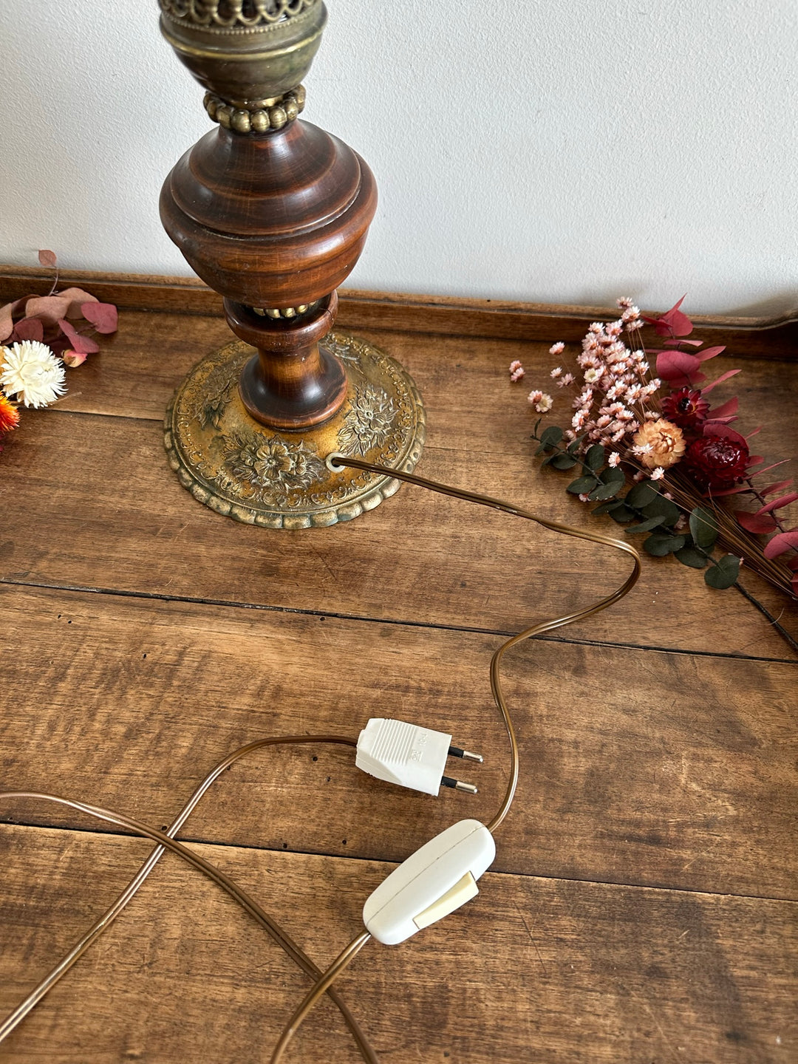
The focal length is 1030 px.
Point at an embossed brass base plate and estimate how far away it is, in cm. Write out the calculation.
Location: (287, 457)
Endpoints: (168, 452), (423, 429)
Apparent size = sqrt((423 - 168)**2 + (452 - 429)**2) = 256 px
Real size ~ 13.9 cm
Distance from the camera = focal length * real size / apparent size = 1030 * 13.9 / 256 = 55.9 cm
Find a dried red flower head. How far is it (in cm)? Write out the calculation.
Location: (716, 462)
Endpoints: (682, 467), (749, 456)
Apparent size = sqrt((749 - 682)**2 + (467 - 456)**2) = 68 px
Real size ~ 3.5 cm
Distance from the camera = focal length * real size / apparent size = 1030 * 3.5 / 68 = 53.0 cm
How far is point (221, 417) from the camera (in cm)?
56.6
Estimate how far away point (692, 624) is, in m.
0.515
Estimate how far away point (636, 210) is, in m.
0.569
